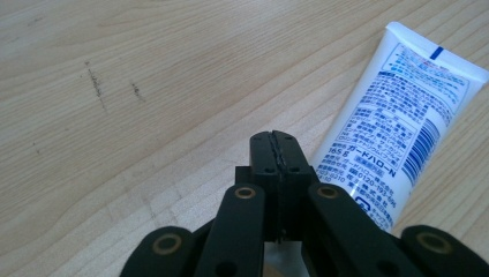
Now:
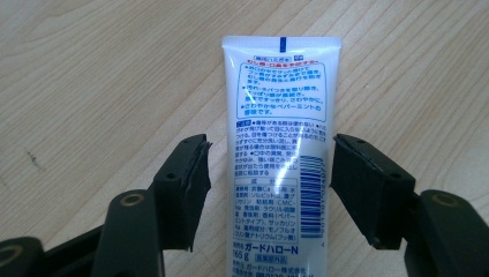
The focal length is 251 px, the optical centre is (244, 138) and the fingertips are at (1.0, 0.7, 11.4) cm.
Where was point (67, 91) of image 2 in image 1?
[181, 42]
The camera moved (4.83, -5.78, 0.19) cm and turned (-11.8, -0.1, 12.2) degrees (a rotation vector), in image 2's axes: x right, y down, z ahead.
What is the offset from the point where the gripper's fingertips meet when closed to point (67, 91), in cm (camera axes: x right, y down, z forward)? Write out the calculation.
Match in image 1: (181, 42)
Lens distortion: small
Corrected for the turn = (181, 42) rotated by (11.8, 0.1, -12.2) degrees = (148, -5)
Shift in y = -5 - 91 = -96 px
Pixels from centre = -5 - 138 = -143 px
Depth = (focal length * move down - pixels from centre * move ahead) / shift = (251 * (-5.78) - (-143) * 0.19) / (-96) = (-1450.78 - (-27.17)) / (-96) = -1423.61 / (-96) = 14.8 cm
Right of the camera: about -10.6 cm
Down from the camera: about -2.8 cm
From the fingertips = (right, down, depth) - fingertips = (-10.6, -2.8, 14.8) - (1.0, 0.7, 11.4) = (-11.6, -3.5, 3.4) cm
Would closing now pinch that exact spot? no
